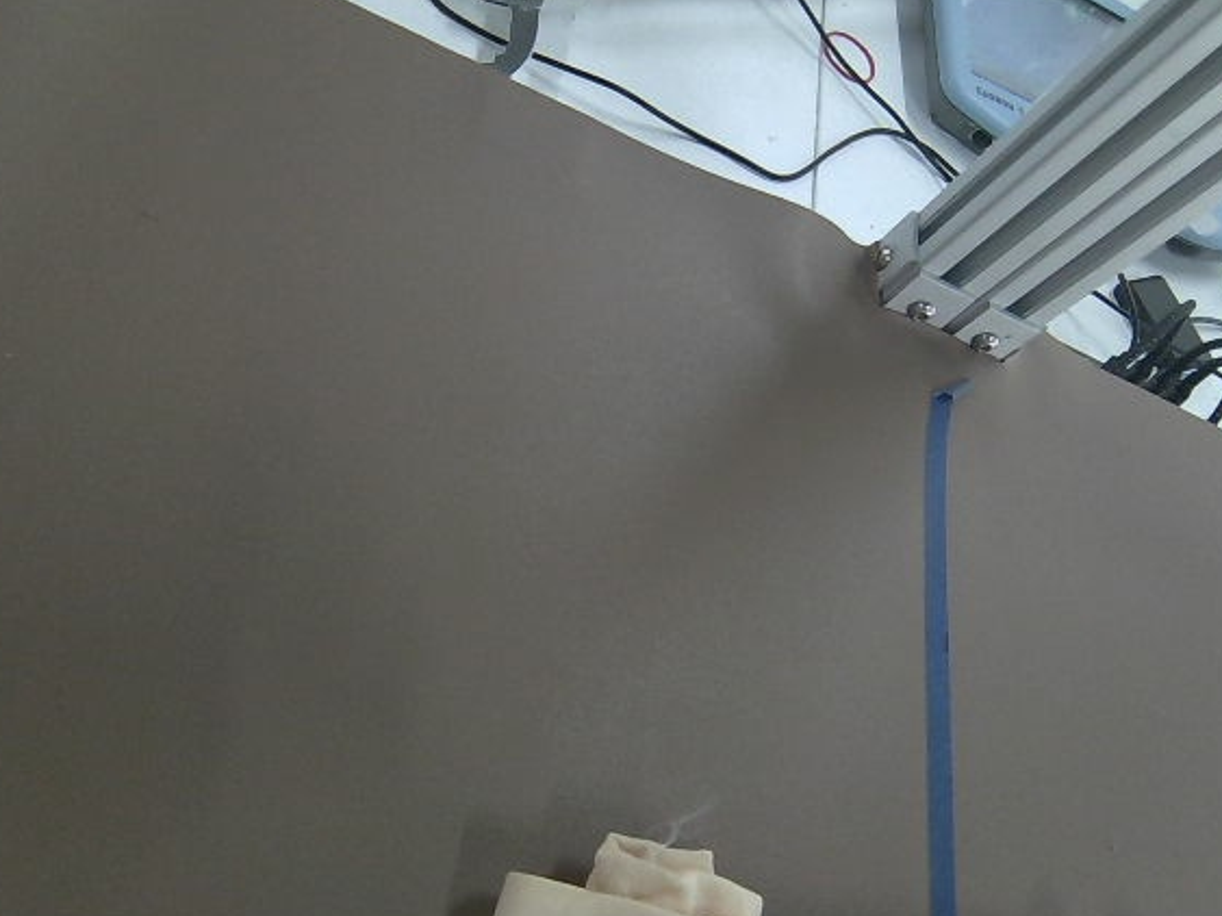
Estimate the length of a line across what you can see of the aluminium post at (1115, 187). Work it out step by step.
Actual span: about 6.6 cm
Endpoints: (1043, 97), (1161, 243)
Apparent span = sqrt((1161 - 1043)^2 + (243 - 97)^2) = 188 px
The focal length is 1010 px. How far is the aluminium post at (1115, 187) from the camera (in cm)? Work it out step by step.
Depth = focal length * actual span / apparent span = 1010 * 6.6 / 188 = 35.5 cm
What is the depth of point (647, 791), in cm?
27.9
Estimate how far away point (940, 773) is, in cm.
32.4
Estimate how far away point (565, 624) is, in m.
0.288
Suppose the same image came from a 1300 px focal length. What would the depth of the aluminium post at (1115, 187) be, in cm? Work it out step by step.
Depth = focal length * actual span / apparent span = 1300 * 6.6 / 188 = 45.6 cm
